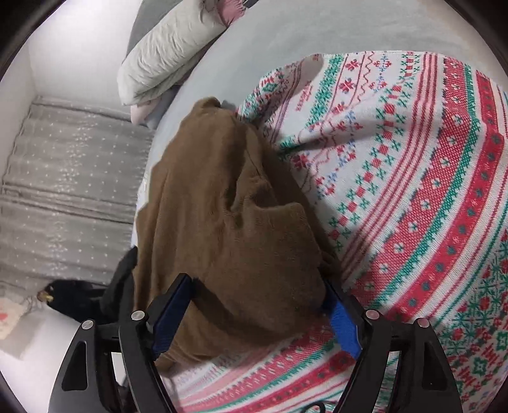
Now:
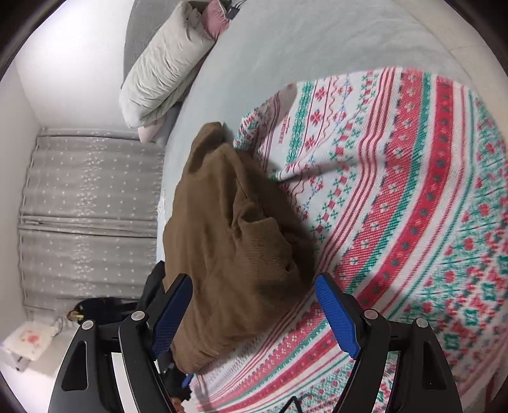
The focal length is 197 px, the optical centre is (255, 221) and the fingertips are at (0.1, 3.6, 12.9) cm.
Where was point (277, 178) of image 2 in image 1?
[294, 140]
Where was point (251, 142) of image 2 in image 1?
[261, 109]
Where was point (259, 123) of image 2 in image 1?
[278, 87]
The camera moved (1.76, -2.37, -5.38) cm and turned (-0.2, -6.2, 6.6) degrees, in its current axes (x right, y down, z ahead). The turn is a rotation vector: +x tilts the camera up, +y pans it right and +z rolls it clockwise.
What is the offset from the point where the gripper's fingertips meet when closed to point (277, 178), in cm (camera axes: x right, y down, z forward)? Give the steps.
Same point in image 1: (294, 140)
Lens distortion: too large to triangulate
Depth ≈ 20.1 cm
Right of the camera = (x − centre x) × depth ÷ focal length = (277 − 255) × 20.1 ÷ 197 = 2.2 cm
Down from the camera = (y − centre y) × depth ÷ focal length = (178 − 221) × 20.1 ÷ 197 = -4.4 cm
From the fingertips = (right, down, depth) − fingertips = (2.2, -4.4, 20.1) − (0.1, 3.6, 12.9) = (2.1, -8.0, 7.2) cm
Would the fingertips close on that exact spot? no
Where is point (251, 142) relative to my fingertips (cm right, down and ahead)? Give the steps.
Same point in image 1: (261, 109)
Lens distortion: too large to triangulate
Depth ≈ 24.9 cm
Right of the camera ≈ -0.5 cm
Down from the camera ≈ -10.6 cm
From the fingertips = (right, down, depth) − fingertips = (-0.5, -10.6, 24.9) − (0.1, 3.6, 12.9) = (-0.6, -14.2, 12.0) cm
Would the fingertips close on that exact spot? no
